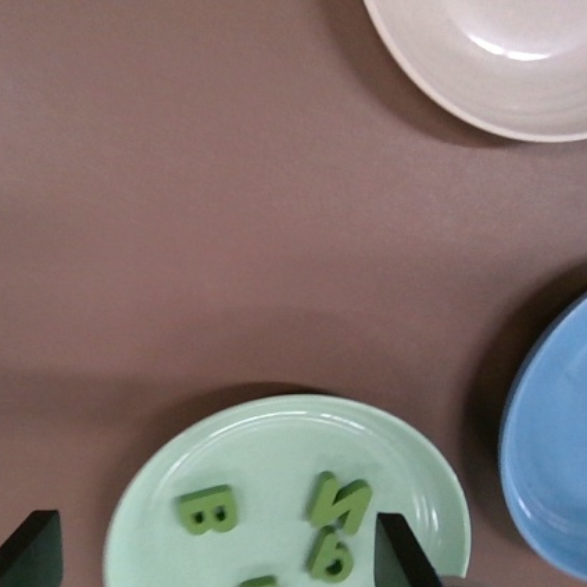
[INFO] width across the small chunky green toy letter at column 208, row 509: 30 millimeters
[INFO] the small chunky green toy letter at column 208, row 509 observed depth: 292 millimeters
